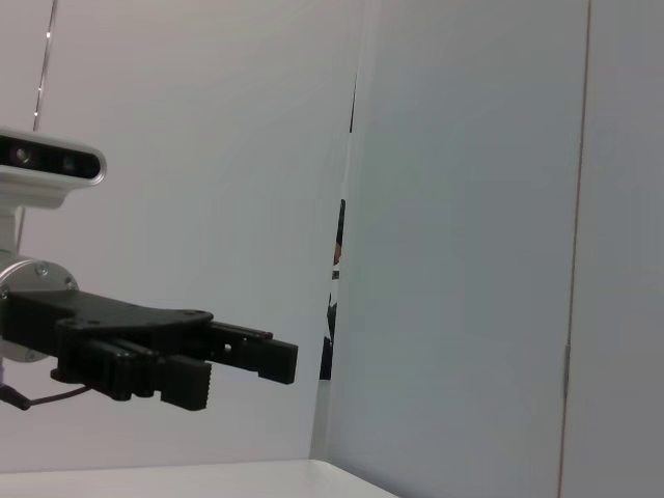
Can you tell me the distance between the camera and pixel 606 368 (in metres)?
0.57

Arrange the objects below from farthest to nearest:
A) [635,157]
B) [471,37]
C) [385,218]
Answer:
[385,218], [471,37], [635,157]

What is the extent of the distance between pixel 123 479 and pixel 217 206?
0.33 meters

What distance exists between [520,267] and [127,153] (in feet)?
1.51

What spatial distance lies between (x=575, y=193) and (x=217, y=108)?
44.3 centimetres

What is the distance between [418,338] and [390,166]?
240 mm

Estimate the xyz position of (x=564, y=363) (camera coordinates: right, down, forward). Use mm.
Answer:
(216, 108, 604)

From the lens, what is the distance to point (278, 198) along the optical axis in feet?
2.81

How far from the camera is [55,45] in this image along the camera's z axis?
682 mm

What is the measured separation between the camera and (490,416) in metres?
0.67

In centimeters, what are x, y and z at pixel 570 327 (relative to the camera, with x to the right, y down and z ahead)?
(22.1, 7.3, 60.4)

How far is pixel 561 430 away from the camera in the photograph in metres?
0.60

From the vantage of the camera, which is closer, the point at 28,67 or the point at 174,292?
the point at 28,67

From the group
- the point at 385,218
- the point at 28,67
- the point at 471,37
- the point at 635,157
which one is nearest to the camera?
the point at 635,157

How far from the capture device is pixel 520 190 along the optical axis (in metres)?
0.67

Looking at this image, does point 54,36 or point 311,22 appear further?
point 311,22

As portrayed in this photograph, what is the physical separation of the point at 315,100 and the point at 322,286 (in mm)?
266

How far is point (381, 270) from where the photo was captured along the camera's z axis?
85.2 centimetres

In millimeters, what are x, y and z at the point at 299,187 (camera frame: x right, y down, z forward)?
(-55, -88, 876)

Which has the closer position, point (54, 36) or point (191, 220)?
point (54, 36)

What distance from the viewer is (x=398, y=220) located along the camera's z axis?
0.83 m

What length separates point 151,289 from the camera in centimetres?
75.1

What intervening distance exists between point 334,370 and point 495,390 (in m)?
0.30
